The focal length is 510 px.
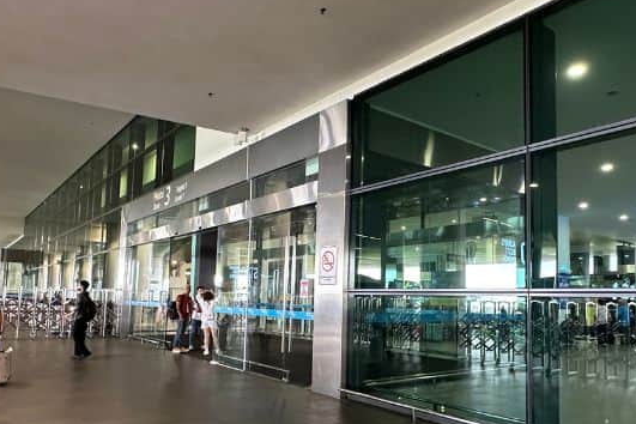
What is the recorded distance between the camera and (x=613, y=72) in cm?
471

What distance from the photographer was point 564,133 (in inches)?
183

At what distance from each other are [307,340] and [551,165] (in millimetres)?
5205

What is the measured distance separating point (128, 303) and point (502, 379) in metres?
12.0

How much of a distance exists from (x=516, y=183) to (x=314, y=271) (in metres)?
3.50

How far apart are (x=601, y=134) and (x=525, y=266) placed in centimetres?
131

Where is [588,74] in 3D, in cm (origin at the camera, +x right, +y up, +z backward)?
(254, 125, -484)

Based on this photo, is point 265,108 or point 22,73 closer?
point 22,73

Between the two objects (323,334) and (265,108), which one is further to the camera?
(265,108)

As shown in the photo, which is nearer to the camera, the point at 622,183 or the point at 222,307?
the point at 622,183

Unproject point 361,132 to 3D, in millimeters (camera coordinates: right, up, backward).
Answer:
(610, 1058, -7181)

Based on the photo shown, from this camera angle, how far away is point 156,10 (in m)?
5.40

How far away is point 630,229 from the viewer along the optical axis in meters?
4.36

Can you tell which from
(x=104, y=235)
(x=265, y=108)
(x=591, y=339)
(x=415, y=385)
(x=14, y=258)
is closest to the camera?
(x=591, y=339)

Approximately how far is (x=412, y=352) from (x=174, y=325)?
7.77 meters

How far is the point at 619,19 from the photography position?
4633mm

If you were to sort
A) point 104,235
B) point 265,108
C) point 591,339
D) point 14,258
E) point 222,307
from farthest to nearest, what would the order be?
point 14,258 → point 104,235 → point 222,307 → point 265,108 → point 591,339

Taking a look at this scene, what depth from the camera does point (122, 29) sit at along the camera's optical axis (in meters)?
5.78

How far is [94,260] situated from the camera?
17501mm

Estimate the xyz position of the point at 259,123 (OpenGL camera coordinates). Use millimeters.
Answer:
(-1007, 1484, -9172)

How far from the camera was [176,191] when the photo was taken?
12.2 metres

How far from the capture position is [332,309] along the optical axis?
6.96 metres

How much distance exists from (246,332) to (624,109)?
275 inches
